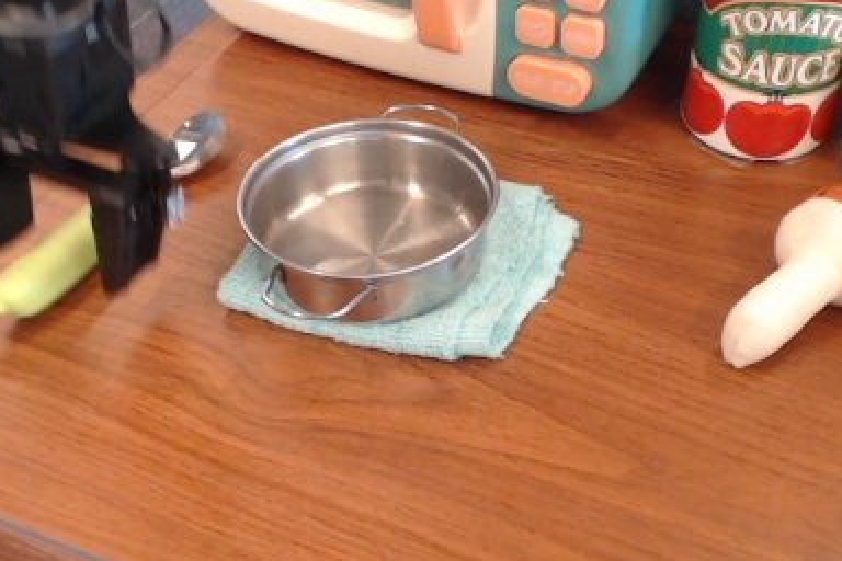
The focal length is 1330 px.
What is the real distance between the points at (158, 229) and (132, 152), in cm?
4.8
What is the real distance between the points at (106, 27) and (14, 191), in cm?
8.7
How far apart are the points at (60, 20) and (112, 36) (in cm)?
3.9
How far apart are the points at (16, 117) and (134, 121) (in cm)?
4.0
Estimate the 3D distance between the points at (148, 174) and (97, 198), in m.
0.02
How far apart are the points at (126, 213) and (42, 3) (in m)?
0.08
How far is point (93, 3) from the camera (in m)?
0.45
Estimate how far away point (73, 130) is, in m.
0.46
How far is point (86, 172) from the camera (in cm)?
47.8
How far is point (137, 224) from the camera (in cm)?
47.7
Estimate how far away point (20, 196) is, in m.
0.52
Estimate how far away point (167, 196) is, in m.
0.47
